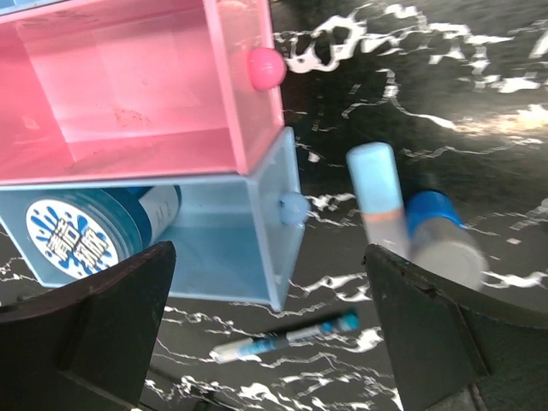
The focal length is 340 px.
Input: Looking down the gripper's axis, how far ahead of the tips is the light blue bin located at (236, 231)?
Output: 58 mm
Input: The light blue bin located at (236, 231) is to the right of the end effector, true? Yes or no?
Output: No
